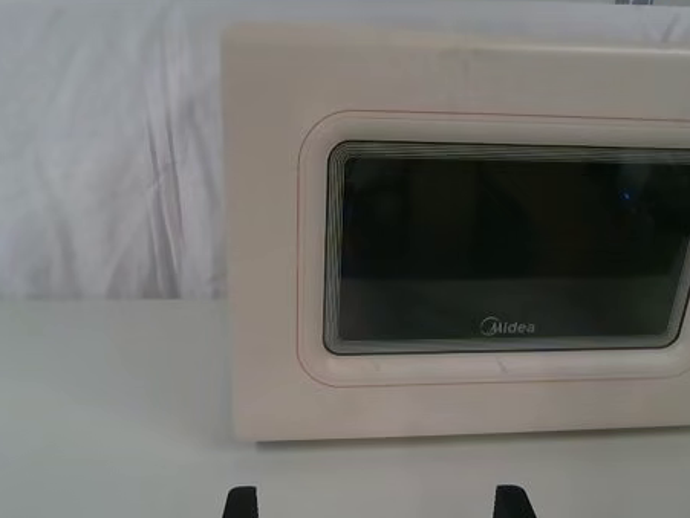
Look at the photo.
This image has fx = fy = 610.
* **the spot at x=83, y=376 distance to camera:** 0.480m.
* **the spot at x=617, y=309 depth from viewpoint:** 0.376m.
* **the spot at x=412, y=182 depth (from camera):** 0.331m.
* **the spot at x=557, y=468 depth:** 0.376m.
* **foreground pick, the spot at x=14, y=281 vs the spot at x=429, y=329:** The spot at x=429, y=329.
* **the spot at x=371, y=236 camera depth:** 0.338m.
